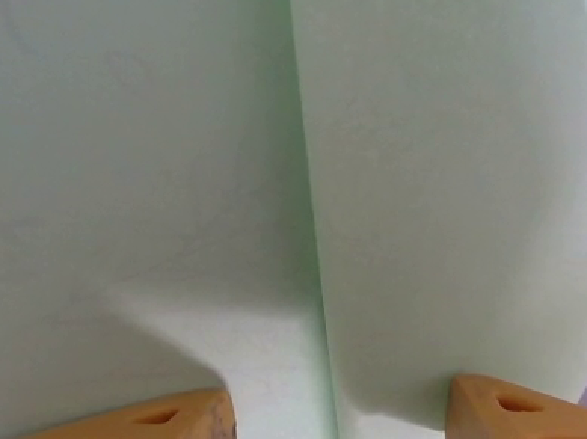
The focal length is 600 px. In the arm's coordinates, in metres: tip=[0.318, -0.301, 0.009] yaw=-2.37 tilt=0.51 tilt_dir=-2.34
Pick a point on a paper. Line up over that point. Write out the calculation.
Paper: at (130, 125)
Going straight down, the gripper lands at: (314, 383)
Offset right in the image ≈ -0.022 m
Offset up in the image ≈ 0.049 m
Image right, in the arm's axes = (cos(yaw), sin(yaw)) = (cos(-2.37), sin(-2.37)) = (-0.717, -0.697)
Image up, in the arm's axes = (-sin(yaw), cos(yaw)) = (0.697, -0.717)
Move = offset right · image right + offset up · image up = -0.022 · (-0.717, -0.697) + 0.049 · (0.697, -0.717) = (0.050, -0.020) m
New position = tip + move = (0.318, -0.301) + (0.050, -0.020) = (0.368, -0.321) m
Length of the move = √(0.050² + (-0.020)²) = 0.054 m
Lined up already (within 0.02 m)? 0.054 ≥ 0.02, so no
